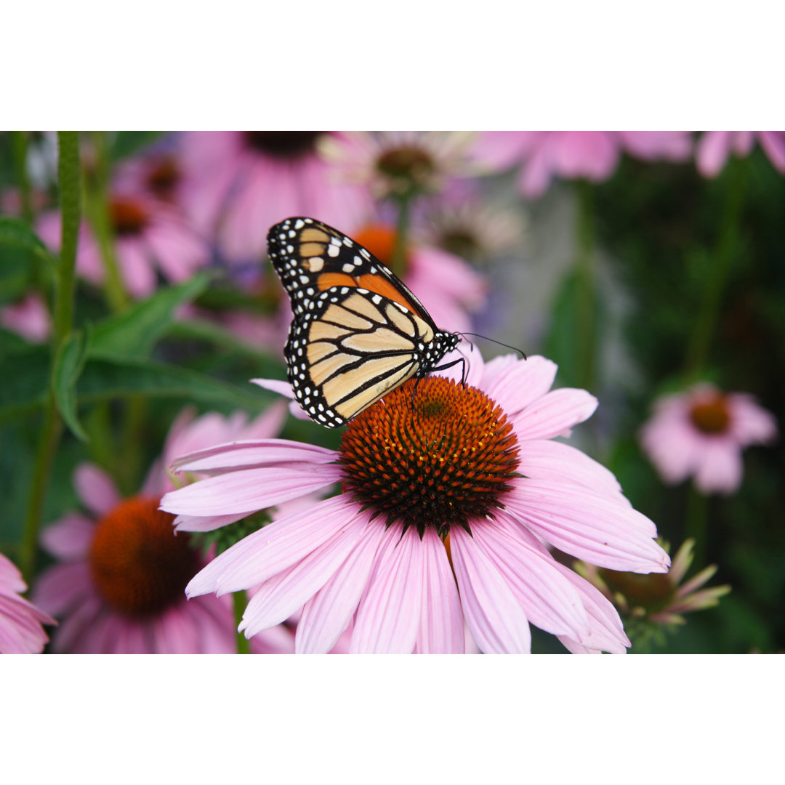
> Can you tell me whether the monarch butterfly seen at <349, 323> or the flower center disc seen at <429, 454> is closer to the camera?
flower center disc
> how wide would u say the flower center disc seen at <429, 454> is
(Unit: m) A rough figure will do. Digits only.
0.04
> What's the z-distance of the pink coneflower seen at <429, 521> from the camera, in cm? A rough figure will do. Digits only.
22
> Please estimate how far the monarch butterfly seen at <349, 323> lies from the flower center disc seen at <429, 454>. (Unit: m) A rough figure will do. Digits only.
0.05
